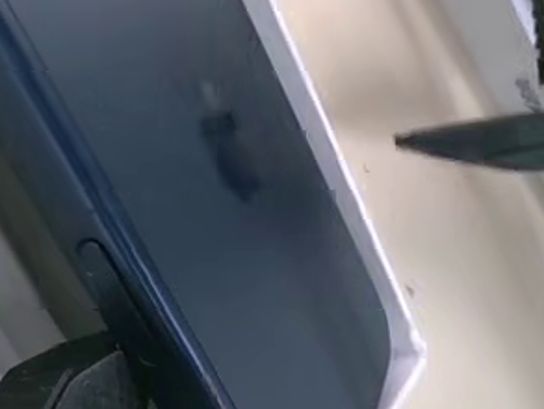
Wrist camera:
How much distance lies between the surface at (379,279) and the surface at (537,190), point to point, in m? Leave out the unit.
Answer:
0.234
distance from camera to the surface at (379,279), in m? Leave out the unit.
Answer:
0.185
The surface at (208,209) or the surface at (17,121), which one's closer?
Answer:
surface at (17,121)
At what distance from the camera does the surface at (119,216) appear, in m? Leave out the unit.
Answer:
0.089
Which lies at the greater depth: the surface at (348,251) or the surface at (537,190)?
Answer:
surface at (537,190)
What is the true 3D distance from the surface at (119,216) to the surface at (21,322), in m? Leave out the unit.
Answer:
0.022
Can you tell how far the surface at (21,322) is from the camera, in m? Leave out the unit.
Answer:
0.098
